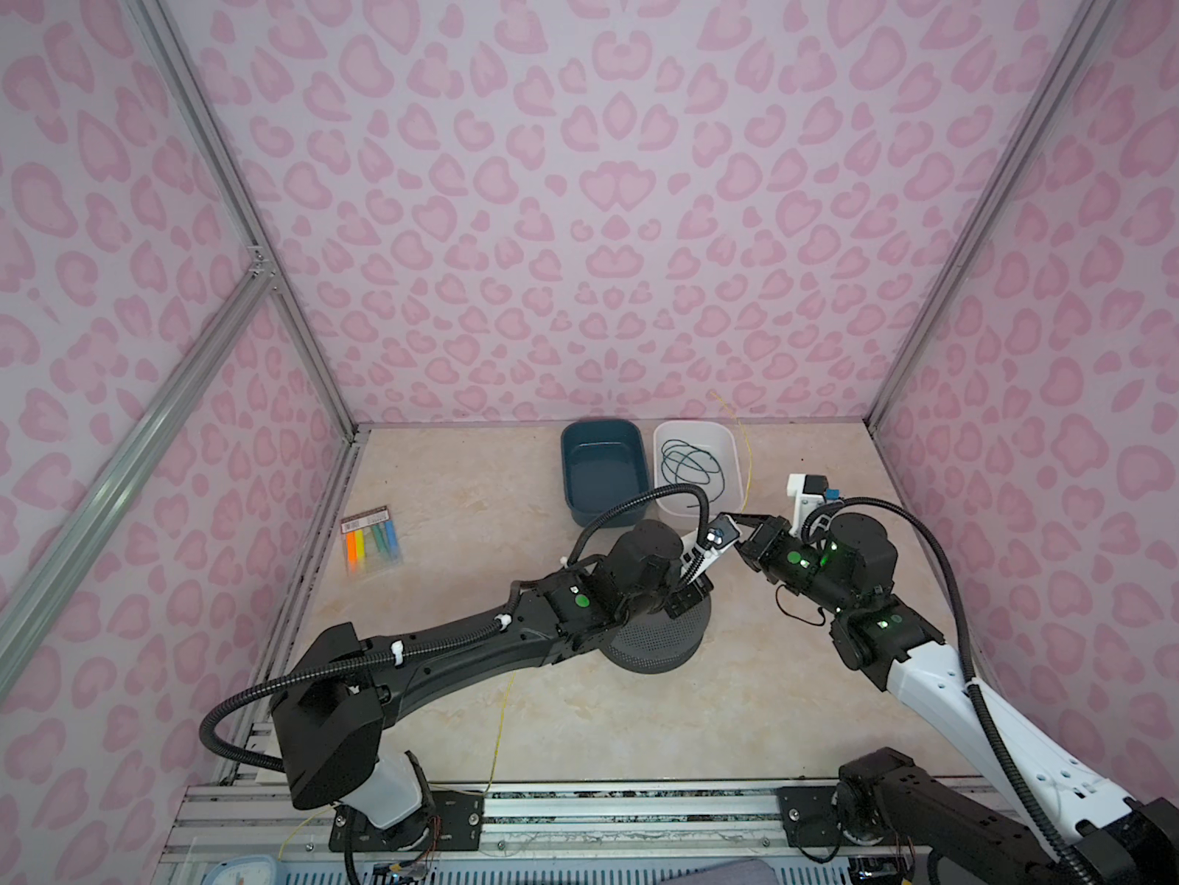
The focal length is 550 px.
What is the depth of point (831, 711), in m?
0.845
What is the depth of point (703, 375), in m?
1.172
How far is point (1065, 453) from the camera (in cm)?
80.1
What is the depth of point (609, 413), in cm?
124.7
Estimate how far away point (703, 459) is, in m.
1.154
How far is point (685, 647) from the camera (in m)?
0.842
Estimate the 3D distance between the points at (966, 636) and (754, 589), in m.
0.436
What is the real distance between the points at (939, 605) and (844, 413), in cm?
47.6
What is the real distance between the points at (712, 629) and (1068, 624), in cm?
50.4
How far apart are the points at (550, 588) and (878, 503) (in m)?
0.442
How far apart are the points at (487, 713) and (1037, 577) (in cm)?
86.7
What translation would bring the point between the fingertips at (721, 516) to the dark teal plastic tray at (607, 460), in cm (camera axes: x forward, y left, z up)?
40.1, 14.1, 8.6
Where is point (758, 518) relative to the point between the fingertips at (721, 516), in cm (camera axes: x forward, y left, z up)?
-4.7, -3.8, 0.2
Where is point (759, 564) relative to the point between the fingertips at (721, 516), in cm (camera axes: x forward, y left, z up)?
-9.6, -2.3, -5.1
